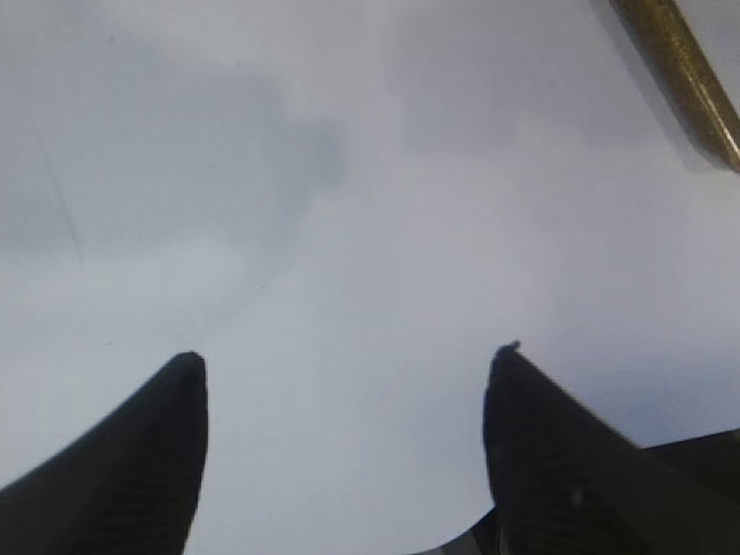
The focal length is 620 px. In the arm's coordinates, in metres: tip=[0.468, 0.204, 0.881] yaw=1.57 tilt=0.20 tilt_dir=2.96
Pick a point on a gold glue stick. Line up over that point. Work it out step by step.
Gold glue stick: pixel (672, 56)
Going straight down, the gripper lands at: (332, 268)
Gap right in the picture ≈ 0.113 m
Gap up in the picture ≈ 0.074 m
Picture right, in the arm's axes = (cos(yaw), sin(yaw)) = (cos(1.57), sin(1.57)) = (0.001, 1.000)
Picture up, in the arm's axes = (-sin(yaw), cos(yaw)) = (-1.000, 0.001)
Move = gap right × picture right + gap up × picture up = 0.113 × (0.001, 1.000) + 0.074 × (-1.000, 0.001) = (-0.074, 0.113) m
New position = tip + move = (0.468, 0.204) + (-0.074, 0.113) = (0.394, 0.317) m
Length of the move = √((-0.074)² + 0.113²) = 0.135 m
Lined up before the move (within 0.02 m)? 0.135 ≥ 0.02, so no
